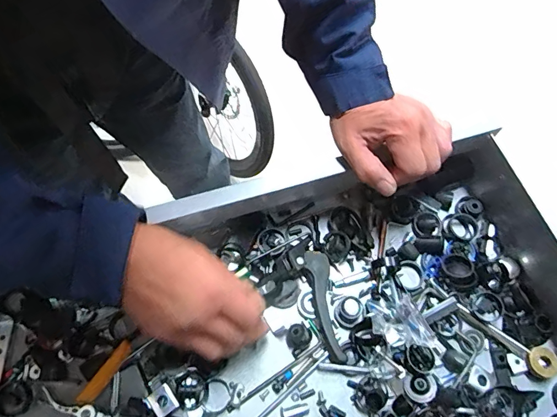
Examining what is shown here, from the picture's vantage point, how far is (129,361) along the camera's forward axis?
43.2 centimetres

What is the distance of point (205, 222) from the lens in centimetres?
48.4

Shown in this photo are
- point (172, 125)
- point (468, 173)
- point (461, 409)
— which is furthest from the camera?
point (172, 125)

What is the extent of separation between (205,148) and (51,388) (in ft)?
1.538

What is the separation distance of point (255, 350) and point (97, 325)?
0.547ft

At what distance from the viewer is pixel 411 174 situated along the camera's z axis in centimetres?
39.1

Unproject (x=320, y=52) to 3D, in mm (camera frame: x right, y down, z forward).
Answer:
(40, -150, 399)

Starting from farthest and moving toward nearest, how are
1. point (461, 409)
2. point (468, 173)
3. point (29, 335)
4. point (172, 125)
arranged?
point (172, 125), point (468, 173), point (29, 335), point (461, 409)

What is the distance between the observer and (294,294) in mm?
458

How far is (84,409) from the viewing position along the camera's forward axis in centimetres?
40.5

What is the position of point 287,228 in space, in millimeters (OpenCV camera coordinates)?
(11, 23, 492)

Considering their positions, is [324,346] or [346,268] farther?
[346,268]

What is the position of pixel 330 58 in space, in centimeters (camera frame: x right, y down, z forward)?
(5.0, -14.5, 40.0)

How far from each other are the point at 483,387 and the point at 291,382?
191 mm

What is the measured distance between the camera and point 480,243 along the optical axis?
1.570ft

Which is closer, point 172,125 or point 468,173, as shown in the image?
point 468,173

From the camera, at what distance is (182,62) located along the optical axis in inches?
16.20

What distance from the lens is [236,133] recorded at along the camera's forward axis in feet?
3.745

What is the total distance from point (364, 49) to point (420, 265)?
0.243m

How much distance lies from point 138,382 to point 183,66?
0.322 m

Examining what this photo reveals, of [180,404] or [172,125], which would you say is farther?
[172,125]

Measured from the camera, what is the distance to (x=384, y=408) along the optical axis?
0.408m

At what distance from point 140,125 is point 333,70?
0.381 meters
